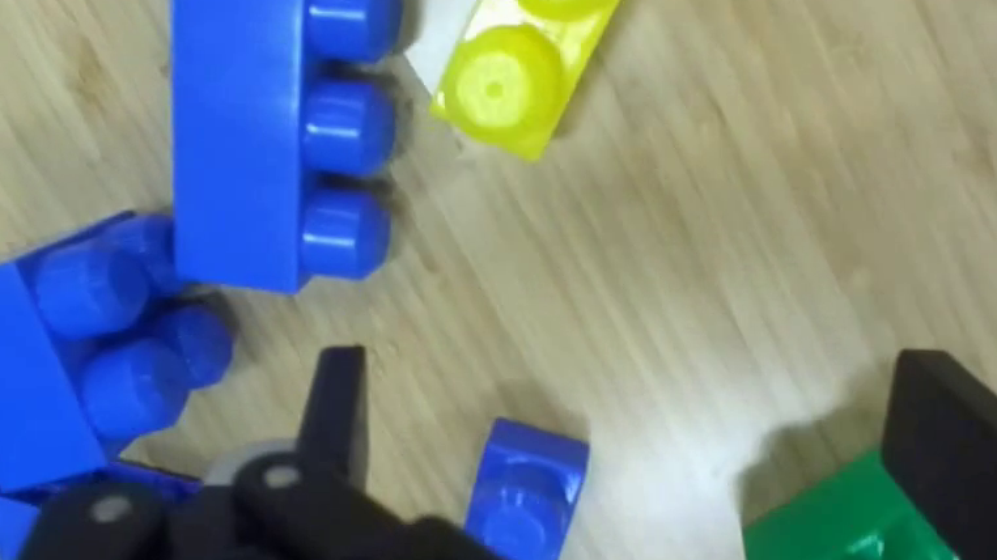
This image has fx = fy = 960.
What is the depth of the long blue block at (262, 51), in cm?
26.5
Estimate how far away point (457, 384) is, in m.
0.313
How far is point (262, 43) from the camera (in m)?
0.258
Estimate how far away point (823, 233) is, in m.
0.271
